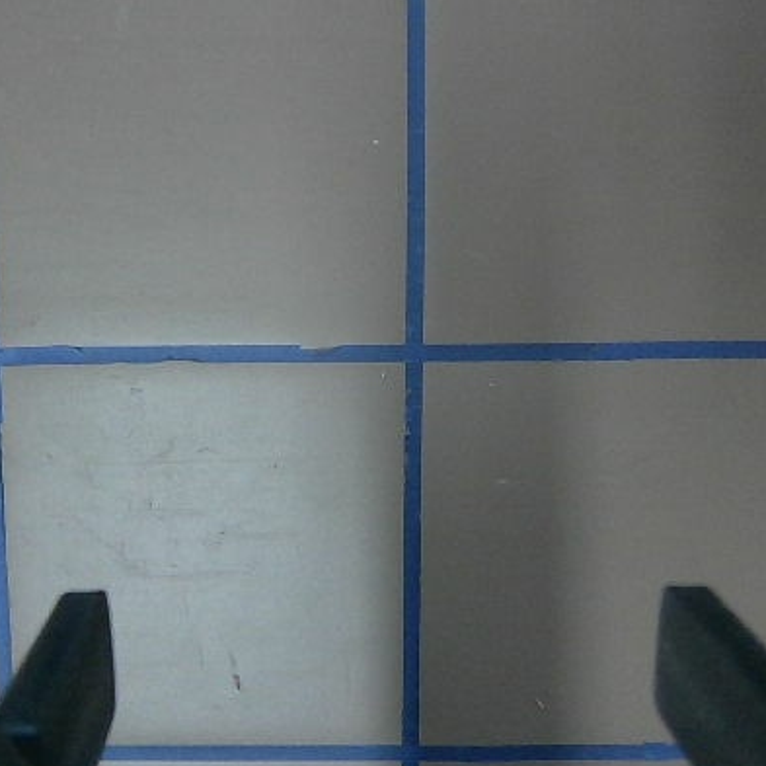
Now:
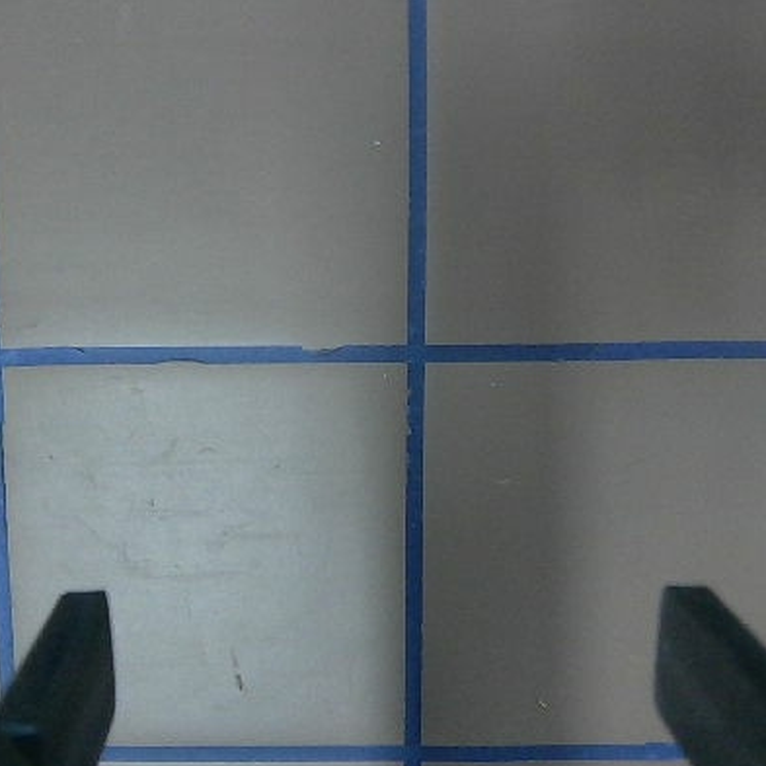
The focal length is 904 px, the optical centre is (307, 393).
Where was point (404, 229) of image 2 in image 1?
[402, 228]
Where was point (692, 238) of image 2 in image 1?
[691, 238]
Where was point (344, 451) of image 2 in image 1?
[342, 450]
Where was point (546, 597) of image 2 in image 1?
[545, 597]
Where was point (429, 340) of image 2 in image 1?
[427, 339]
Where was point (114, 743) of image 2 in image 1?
[113, 743]
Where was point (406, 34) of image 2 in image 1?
[404, 33]
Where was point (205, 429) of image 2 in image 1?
[203, 429]
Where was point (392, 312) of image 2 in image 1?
[390, 312]
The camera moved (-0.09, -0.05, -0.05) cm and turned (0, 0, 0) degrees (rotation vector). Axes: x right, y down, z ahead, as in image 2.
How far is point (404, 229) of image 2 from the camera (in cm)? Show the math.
Same point in image 1: (402, 228)
Lens distortion: small
Without the rotation = (402, 228) rotated by (0, 0, 0) degrees = (402, 228)
Disparity in x = 402 - 404 = -2 px, too small to triangulate
Estimated depth: about 50.4 cm
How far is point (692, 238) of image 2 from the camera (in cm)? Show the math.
Same point in image 1: (691, 238)
Lens distortion: small
Without the rotation = (691, 238) rotated by (0, 0, 0) degrees = (691, 238)
Disparity in x = 691 - 692 = -1 px, too small to triangulate
Estimated depth: about 50.2 cm
